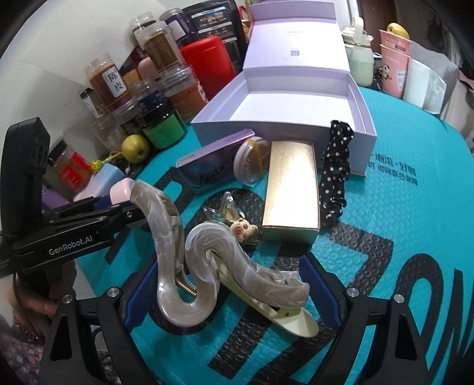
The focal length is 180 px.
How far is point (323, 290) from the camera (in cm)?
7.7
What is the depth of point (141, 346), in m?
0.126
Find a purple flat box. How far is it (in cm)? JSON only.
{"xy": [207, 165], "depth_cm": 19.4}
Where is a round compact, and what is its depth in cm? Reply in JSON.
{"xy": [251, 161], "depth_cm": 18.5}
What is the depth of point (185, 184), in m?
0.241
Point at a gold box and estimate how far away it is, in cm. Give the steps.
Position in the image: (292, 183)
Endpoints: (266, 189), (318, 194)
Apparent span = sqrt((318 - 266)^2 + (194 - 189)^2) = 52 px
Physical span: about 4.4 cm
Distance = focal length * physical span / apparent span = 180 * 4.4 / 52 = 15.2 cm
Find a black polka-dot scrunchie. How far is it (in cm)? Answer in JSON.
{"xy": [336, 168], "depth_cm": 14.2}
